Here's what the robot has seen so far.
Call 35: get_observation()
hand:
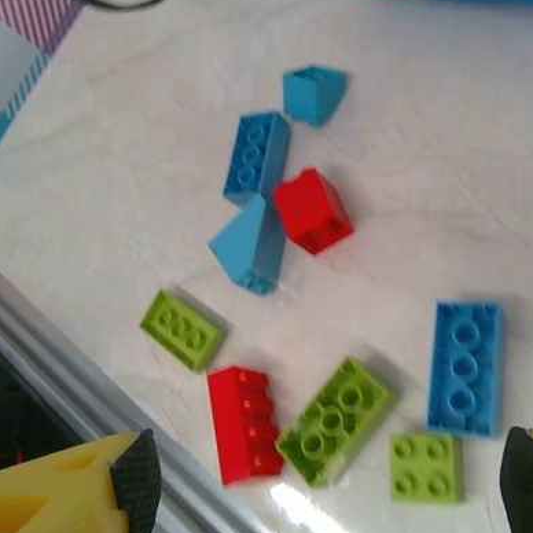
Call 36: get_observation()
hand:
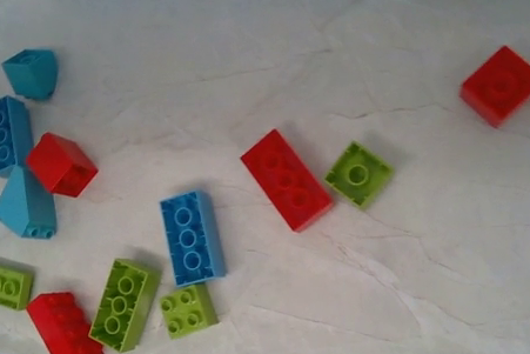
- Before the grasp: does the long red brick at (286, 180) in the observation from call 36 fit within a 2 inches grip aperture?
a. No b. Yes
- b. Yes
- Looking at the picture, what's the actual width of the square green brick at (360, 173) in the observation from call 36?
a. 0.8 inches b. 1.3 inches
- b. 1.3 inches
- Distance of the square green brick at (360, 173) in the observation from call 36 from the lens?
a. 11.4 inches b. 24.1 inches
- a. 11.4 inches
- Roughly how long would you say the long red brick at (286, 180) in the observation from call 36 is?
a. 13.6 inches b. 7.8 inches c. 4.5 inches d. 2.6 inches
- d. 2.6 inches
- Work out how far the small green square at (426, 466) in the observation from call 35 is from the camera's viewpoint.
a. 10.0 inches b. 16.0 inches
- a. 10.0 inches
